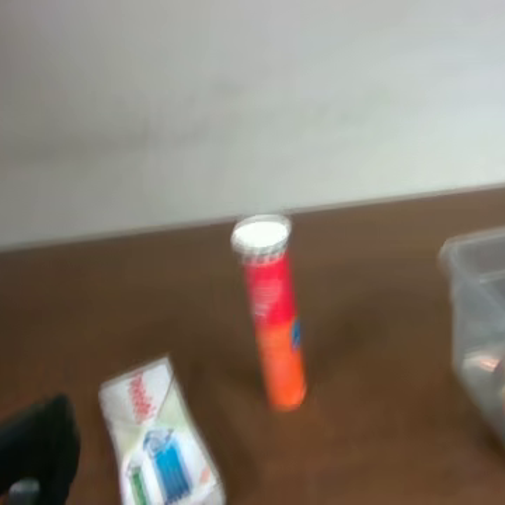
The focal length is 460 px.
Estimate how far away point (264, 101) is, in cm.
56.6
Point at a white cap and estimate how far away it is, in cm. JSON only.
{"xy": [261, 233], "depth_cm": 27.1}
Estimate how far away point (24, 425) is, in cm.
7.8
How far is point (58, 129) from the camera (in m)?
0.565
